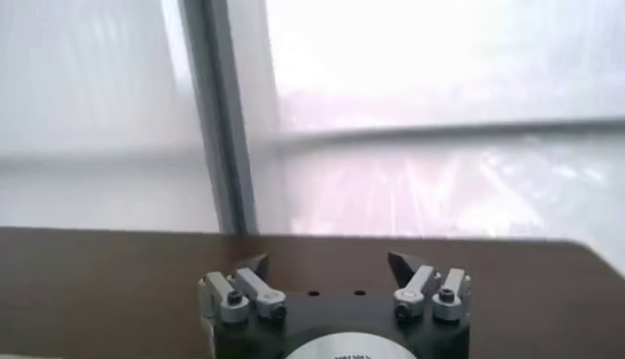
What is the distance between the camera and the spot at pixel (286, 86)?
28.7 in
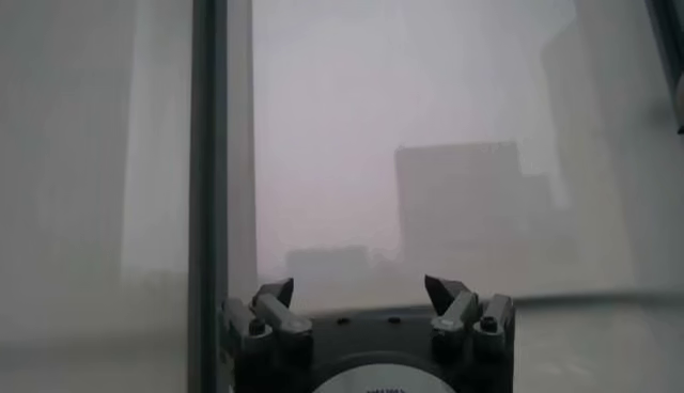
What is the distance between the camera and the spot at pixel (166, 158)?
37.6 in
